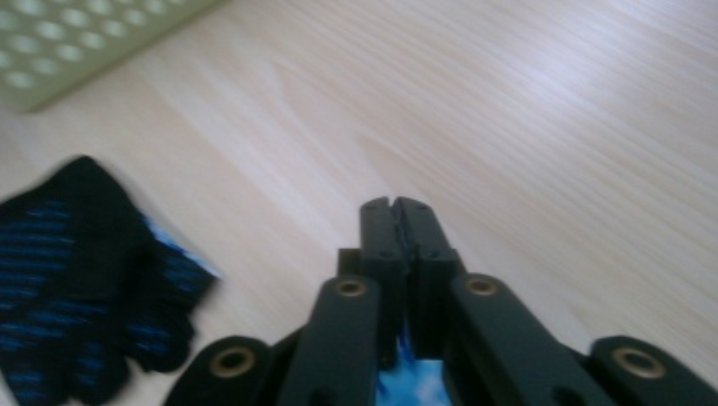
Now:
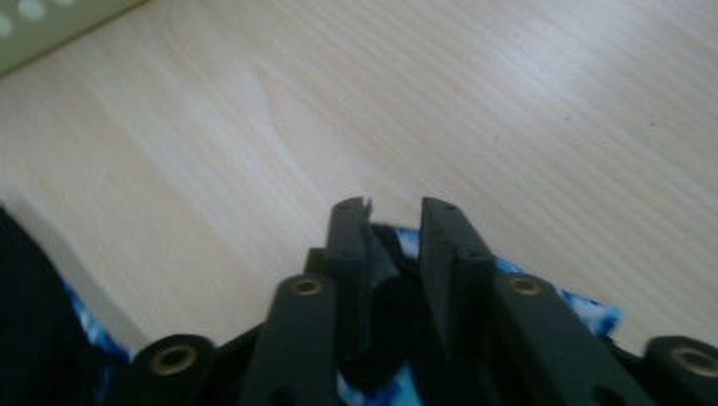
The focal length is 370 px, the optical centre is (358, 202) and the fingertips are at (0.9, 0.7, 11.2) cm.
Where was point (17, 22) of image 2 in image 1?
[108, 39]
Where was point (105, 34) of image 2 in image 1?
[162, 48]
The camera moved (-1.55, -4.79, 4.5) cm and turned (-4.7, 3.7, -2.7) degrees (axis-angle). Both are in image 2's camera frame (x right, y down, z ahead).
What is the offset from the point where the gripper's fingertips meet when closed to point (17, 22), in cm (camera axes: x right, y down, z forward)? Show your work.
In image 1: (108, 39)
Lens distortion: too large to triangulate
Depth ≈ 16.4 cm
Right of the camera = (x − centre x) × depth / focal length = (17 − 358) × 16.4 / 370 = -15.1 cm
Down from the camera = (y − centre y) × depth / focal length = (22 − 202) × 16.4 / 370 = -8.0 cm
From the fingertips = (right, down, depth) − fingertips = (-15.1, -8.0, 16.4) − (0.9, 0.7, 11.2) = (-16.0, -8.7, 5.2) cm
Would closing now pinch that exact spot? no
